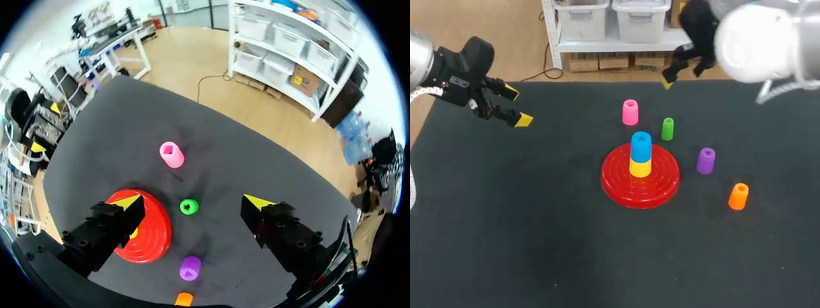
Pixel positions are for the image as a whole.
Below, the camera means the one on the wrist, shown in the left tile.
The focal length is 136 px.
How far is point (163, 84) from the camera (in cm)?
146.6
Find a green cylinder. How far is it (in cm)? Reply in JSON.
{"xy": [188, 207], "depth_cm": 21.3}
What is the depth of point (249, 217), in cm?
8.7
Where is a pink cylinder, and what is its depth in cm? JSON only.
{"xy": [171, 155], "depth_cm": 24.1}
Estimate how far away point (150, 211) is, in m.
0.232
